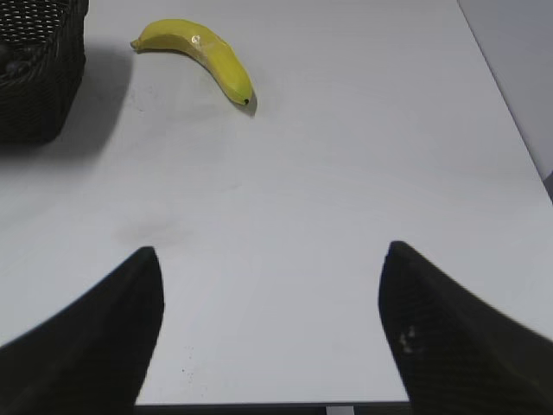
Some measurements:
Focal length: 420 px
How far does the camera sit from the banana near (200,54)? Roughly 0.476 meters
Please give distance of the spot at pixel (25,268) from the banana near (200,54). Roughly 0.278 meters
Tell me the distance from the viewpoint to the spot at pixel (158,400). Roughly 0.296 meters
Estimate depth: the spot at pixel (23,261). Roughly 0.355 meters
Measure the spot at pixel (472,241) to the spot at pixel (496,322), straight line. Roughly 0.320 meters
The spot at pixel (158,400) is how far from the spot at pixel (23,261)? Roughly 0.165 meters
